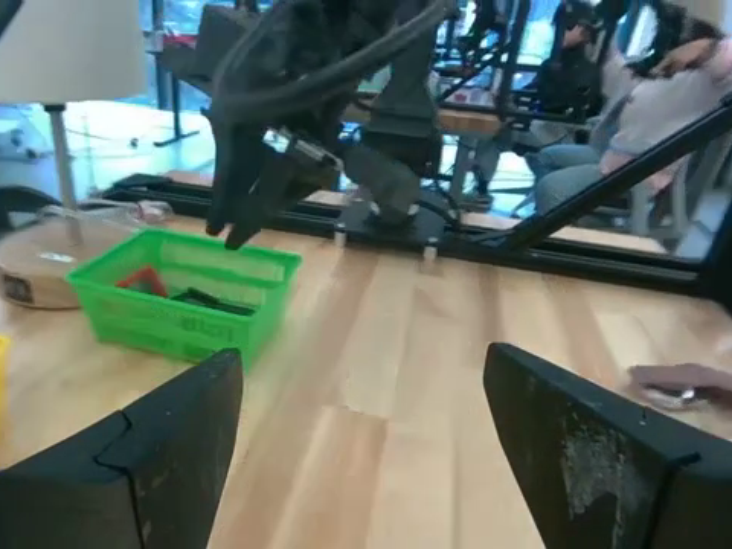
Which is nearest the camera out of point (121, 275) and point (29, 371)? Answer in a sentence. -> Of point (121, 275) and point (29, 371), the shallower in depth is point (29, 371).
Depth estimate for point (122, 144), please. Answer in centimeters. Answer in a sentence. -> Measured from the camera, point (122, 144) is 346.6 centimetres away.
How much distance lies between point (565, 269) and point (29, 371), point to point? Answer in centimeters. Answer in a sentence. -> The real-world distance between point (565, 269) and point (29, 371) is approximately 52.9 centimetres.
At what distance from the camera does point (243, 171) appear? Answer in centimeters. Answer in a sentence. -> Seen from the camera, point (243, 171) lies at a depth of 30.0 centimetres.
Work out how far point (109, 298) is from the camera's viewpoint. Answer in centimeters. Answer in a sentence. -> Relative to the camera, point (109, 298) sits at a depth of 33.3 centimetres.
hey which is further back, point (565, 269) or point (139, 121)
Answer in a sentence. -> Given point (565, 269) and point (139, 121), the farther one from the lens is point (139, 121).
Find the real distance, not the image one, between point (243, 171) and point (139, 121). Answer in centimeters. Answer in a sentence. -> From point (243, 171) to point (139, 121) it is 416.9 centimetres.
